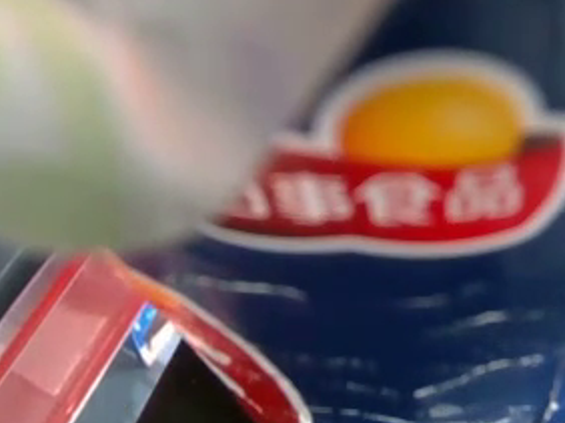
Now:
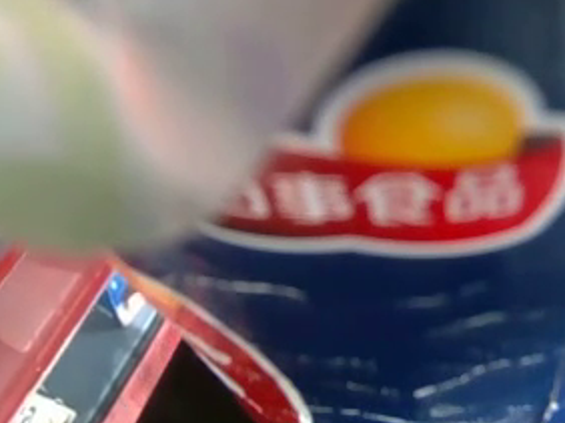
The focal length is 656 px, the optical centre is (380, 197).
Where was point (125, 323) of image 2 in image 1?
[148, 363]
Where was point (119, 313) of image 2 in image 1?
[142, 354]
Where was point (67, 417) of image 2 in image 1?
out of view
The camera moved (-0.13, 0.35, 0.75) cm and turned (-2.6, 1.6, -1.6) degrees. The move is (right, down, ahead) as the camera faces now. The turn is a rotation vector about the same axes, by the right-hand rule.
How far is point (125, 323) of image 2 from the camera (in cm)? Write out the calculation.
Match in image 1: (148, 363)
Lens distortion: small
Corrected for the turn = (148, 363) rotated by (2.6, -1.6, 1.6) degrees = (126, 326)
Shift in y = 326 − 323 = 3 px, too small to triangulate
Depth ≈ 50.9 cm
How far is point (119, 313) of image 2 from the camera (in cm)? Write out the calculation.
Match in image 1: (142, 354)
Lens distortion: small
Corrected for the turn = (142, 354) rotated by (2.6, -1.6, 1.6) degrees = (120, 317)
Shift in y = 317 − 313 = 4 px, too small to triangulate
Depth ≈ 50.5 cm
